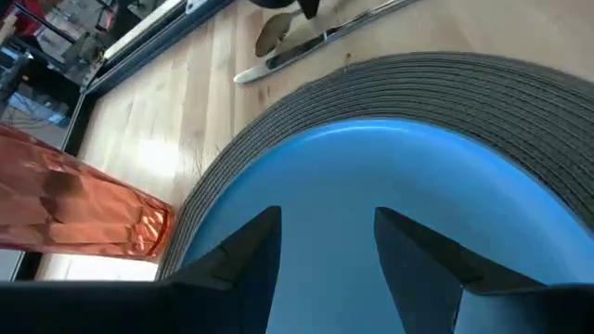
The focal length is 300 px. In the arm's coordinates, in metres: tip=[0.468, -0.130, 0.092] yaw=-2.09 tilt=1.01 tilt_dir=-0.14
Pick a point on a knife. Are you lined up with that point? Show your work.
Knife: pixel (290, 56)
Spot straight below the gripper: (393, 270)
Offset right in the image ≈ -0.072 m
Offset up in the image ≈ 0.232 m
Image right, in the arm's axes = (cos(yaw), sin(yaw)) = (cos(-2.09), sin(-2.09)) = (-0.496, -0.868)
Image up, in the arm's axes = (-sin(yaw), cos(yaw)) = (0.868, -0.496)
Move = offset right · image right + offset up · image up = -0.072 · (-0.496, -0.868) + 0.232 · (0.868, -0.496) = (0.237, -0.053) m
Goal = tip + move = (0.468, -0.130) + (0.237, -0.053) = (0.705, -0.183) m
Distance to move = √(0.237² + (-0.053)²) = 0.243 m
Lined up (within 0.02 m)? 0.243 ≥ 0.02, so no
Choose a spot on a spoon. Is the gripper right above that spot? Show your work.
Spoon: pixel (277, 26)
Spot straight below the gripper: (393, 270)
Offset right in the image ≈ -0.090 m
Offset up in the image ≈ 0.296 m
Image right, in the arm's axes = (cos(yaw), sin(yaw)) = (cos(-2.09), sin(-2.09)) = (-0.496, -0.868)
Image up, in the arm's axes = (-sin(yaw), cos(yaw)) = (0.868, -0.496)
Move = offset right · image right + offset up · image up = -0.090 · (-0.496, -0.868) + 0.296 · (0.868, -0.496) = (0.302, -0.069) m
Goal = tip + move = (0.468, -0.130) + (0.302, -0.069) = (0.770, -0.199) m
Distance to move = √(0.302² + (-0.069)²) = 0.310 m
Lined up (within 0.02 m)? 0.310 ≥ 0.02, so no
